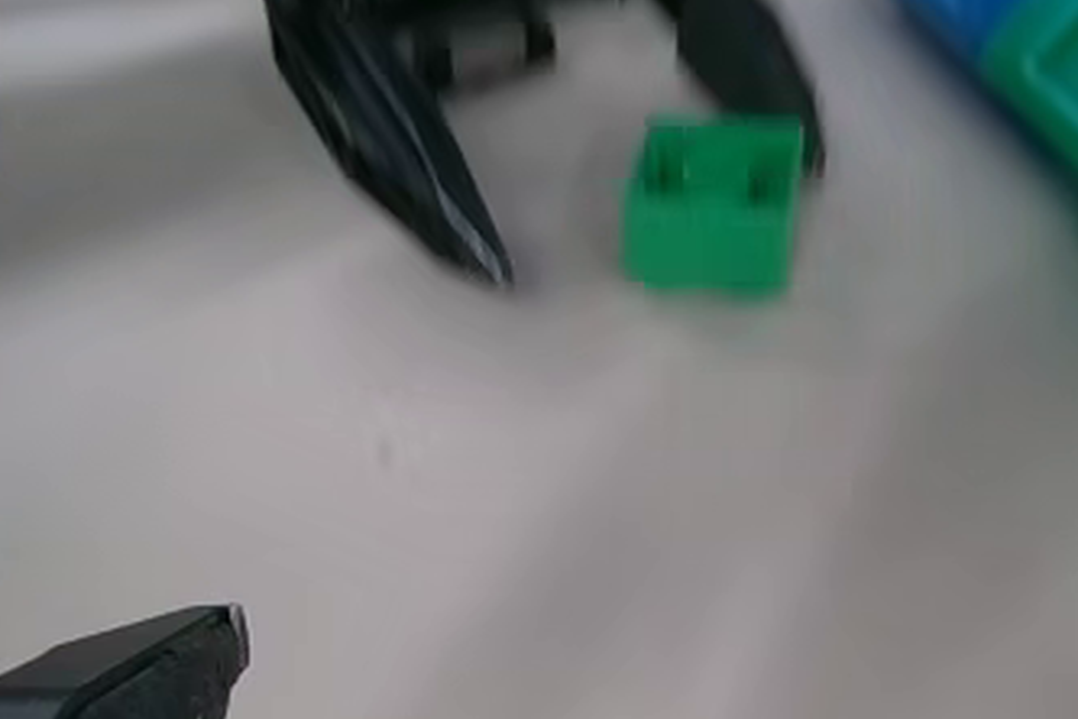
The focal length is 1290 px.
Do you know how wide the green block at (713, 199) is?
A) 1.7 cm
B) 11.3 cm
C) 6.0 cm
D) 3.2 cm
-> D
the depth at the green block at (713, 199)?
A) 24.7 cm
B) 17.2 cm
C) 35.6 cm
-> A
